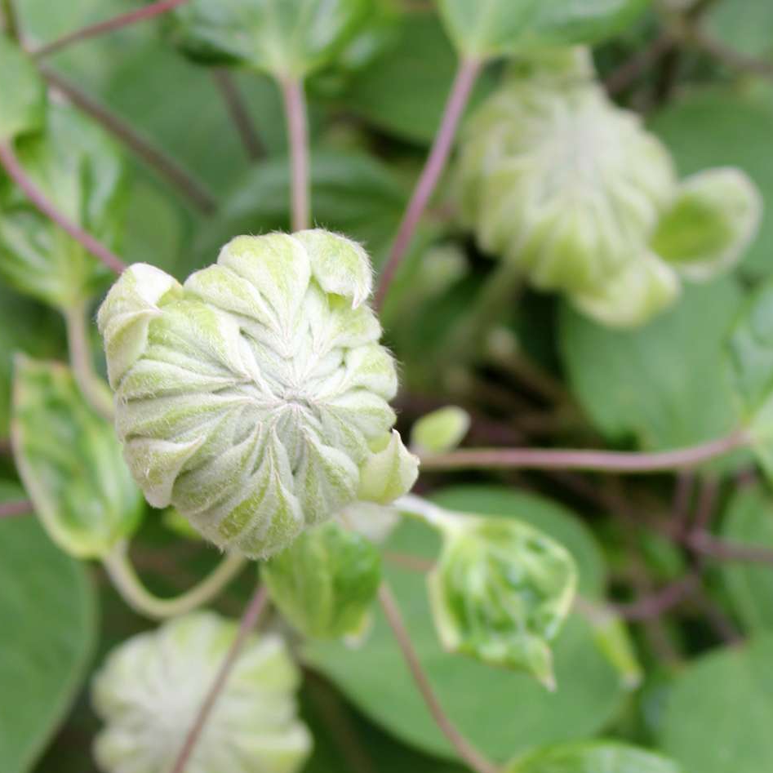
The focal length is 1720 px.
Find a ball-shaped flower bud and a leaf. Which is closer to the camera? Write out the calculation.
Ball-shaped flower bud: at (256, 388), depth ≈ 19.1 cm
Leaf: at (468, 675), depth ≈ 28.2 cm
Comparison: 19.1 < 28.2
Closer to the camera: ball-shaped flower bud
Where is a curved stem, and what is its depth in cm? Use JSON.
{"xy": [585, 459], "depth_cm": 24.5}
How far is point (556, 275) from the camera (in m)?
0.285
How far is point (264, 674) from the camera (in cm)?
27.1
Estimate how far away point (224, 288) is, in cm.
19.4
